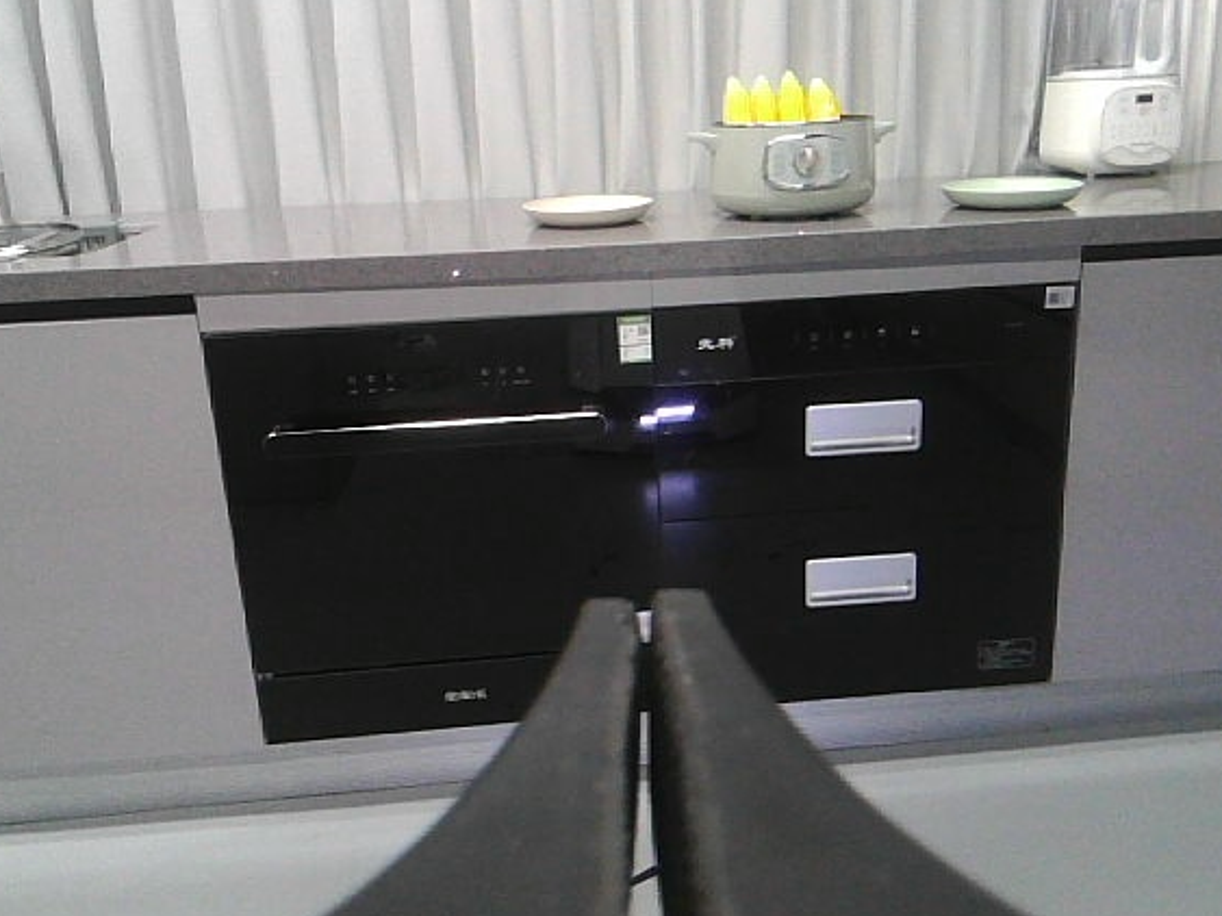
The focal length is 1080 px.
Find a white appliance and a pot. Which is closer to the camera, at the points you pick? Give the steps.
White appliance: at (1110, 105), depth: about 182.1 cm
Pot: at (806, 170), depth: about 147.9 cm
Compare the depths: 147.9 < 182.1
Closer to the camera: pot
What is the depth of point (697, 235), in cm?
144.7
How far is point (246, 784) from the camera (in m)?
1.598
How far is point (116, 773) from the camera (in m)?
1.585
